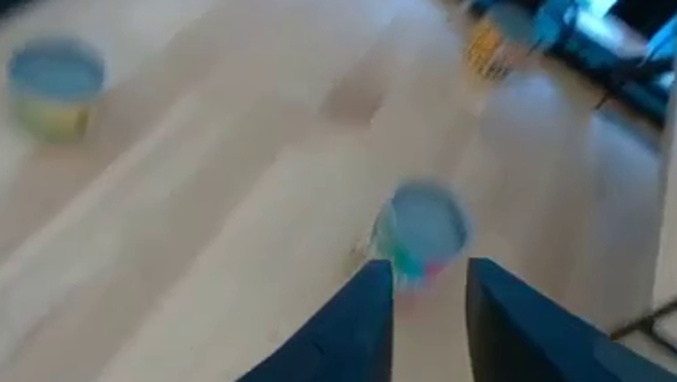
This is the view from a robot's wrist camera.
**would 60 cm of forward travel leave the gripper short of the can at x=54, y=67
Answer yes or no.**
no

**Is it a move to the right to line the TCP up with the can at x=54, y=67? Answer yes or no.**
no

